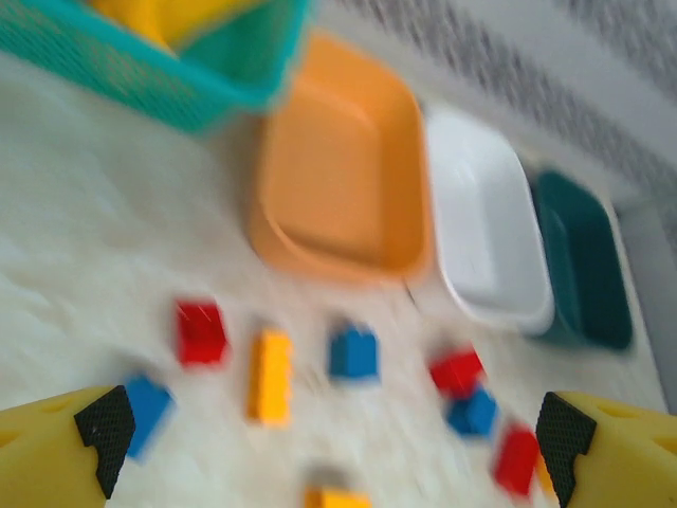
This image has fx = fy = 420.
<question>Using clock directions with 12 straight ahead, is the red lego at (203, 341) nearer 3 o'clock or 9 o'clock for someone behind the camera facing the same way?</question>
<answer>9 o'clock</answer>
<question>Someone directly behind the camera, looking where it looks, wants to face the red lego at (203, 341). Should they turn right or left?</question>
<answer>left</answer>
